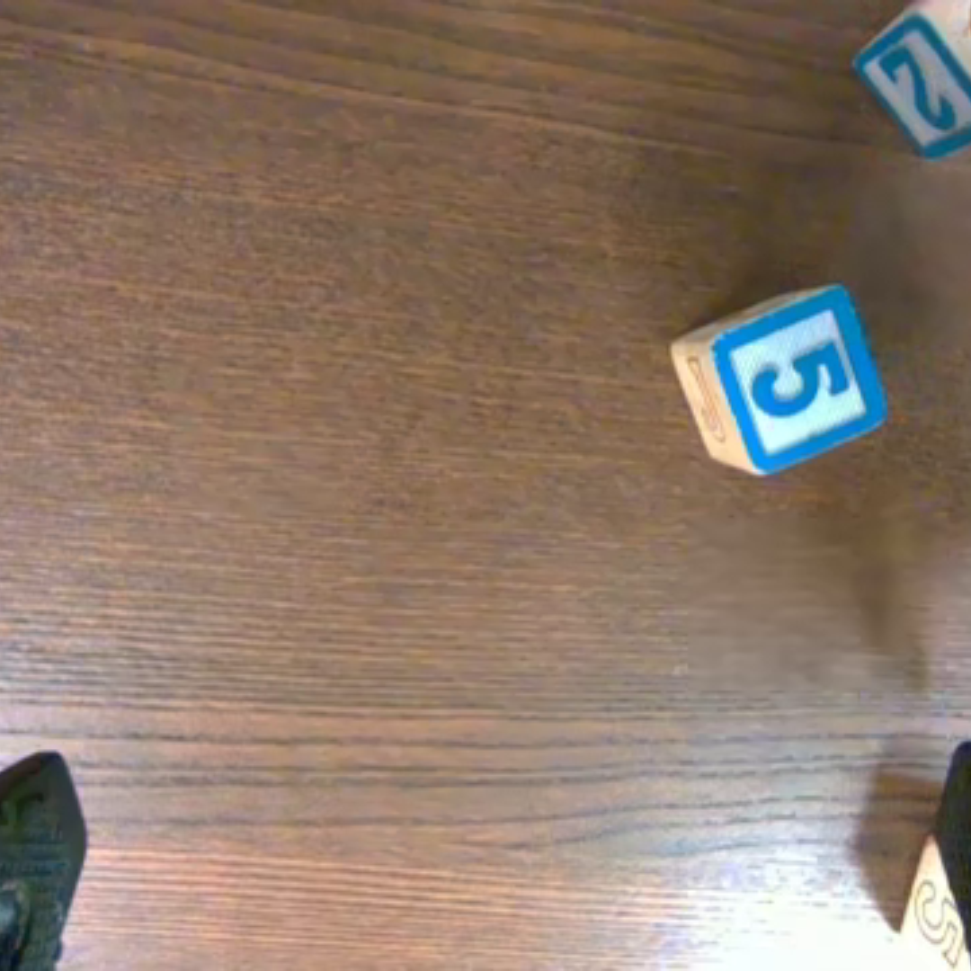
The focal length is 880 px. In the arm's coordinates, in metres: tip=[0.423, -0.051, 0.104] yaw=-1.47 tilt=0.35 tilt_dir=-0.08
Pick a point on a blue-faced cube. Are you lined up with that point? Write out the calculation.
Blue-faced cube: at (775, 365)
Spot straight below the gripper: (481, 579)
Gap right in the picture ≈ 0.057 m
Gap up in the picture ≈ 0.049 m
Picture right, in the arm's axes = (cos(yaw), sin(yaw)) = (cos(-1.47), sin(-1.47)) = (0.101, -0.995)
Picture up, in the arm's axes = (-sin(yaw), cos(yaw)) = (0.995, 0.101)
Move = gap right × picture right + gap up × picture up = 0.057 × (0.101, -0.995) + 0.049 × (0.995, 0.101) = (0.055, -0.052) m
Goal = tip + move = (0.423, -0.051) + (0.055, -0.052) = (0.478, -0.103) m
Distance to move = √(0.055² + (-0.052)²) = 0.076 m
Lined up (within 0.02 m)? 0.076 ≥ 0.02, so no
